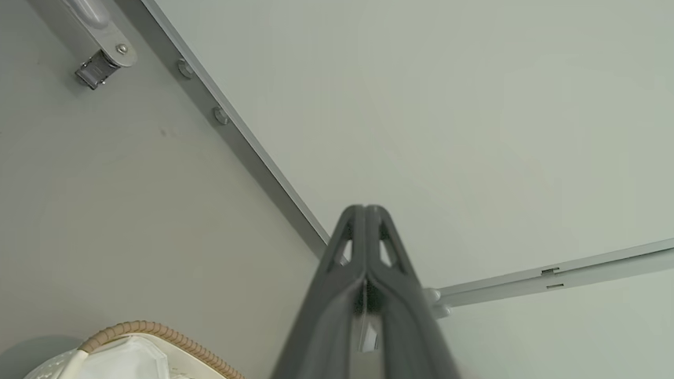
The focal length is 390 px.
Input: Which sits closer to the camera, the spot at <571, 109> or the spot at <12, 256>, in this frame?
Output: The spot at <12, 256>.
Input: Which sits closer to the camera, the spot at <30, 20> or the spot at <298, 203>, in this frame?
Output: The spot at <30, 20>.
Input: I'd like the distance from the camera to the spot at <390, 129>.
Output: 66.9 cm.
Input: How far is the spot at <403, 83> to the spot at <390, 129>?
Output: 8.6 cm.
Input: Distance of the spot at <403, 83> from the lens?
Output: 61.5 cm.
